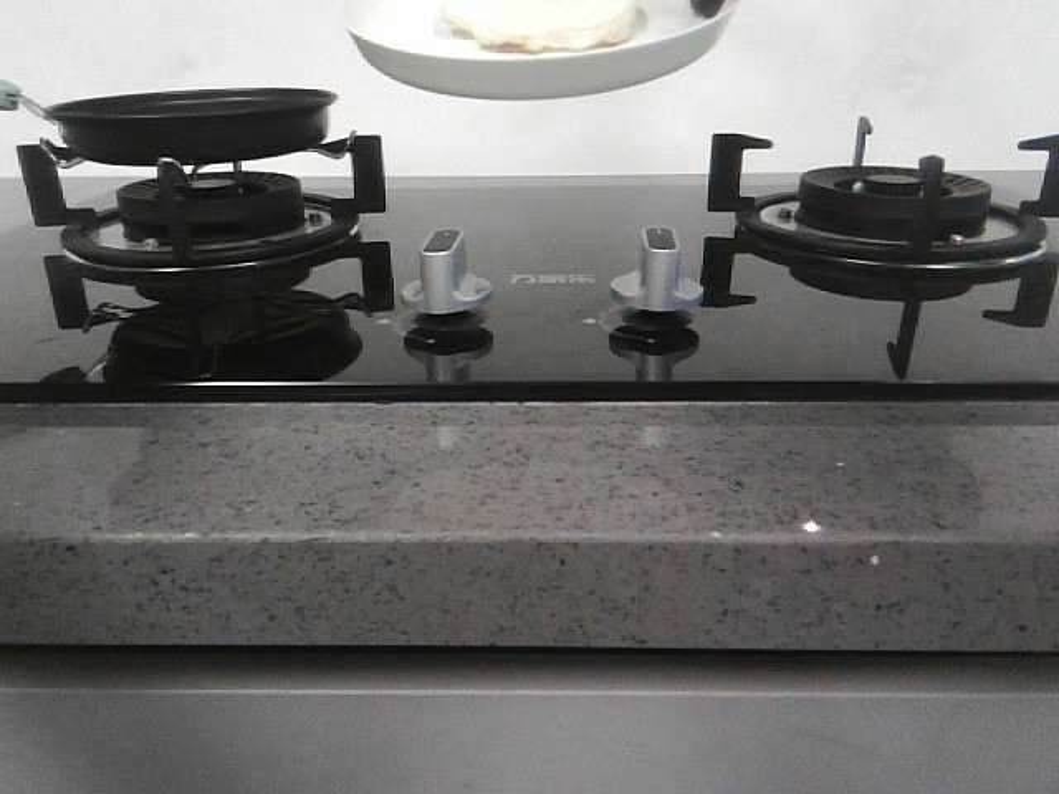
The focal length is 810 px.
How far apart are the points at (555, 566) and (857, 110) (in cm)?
68.0
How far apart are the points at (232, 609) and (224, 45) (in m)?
0.667
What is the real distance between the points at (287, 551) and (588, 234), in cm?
61.8
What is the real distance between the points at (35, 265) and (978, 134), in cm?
93.3
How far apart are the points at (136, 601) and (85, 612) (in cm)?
1.7
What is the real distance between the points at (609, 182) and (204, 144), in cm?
43.3
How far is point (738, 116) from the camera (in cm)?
76.0
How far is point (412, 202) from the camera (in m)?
0.796
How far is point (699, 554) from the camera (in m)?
0.232
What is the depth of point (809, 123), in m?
0.764
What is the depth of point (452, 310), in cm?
35.0
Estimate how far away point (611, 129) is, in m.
0.765
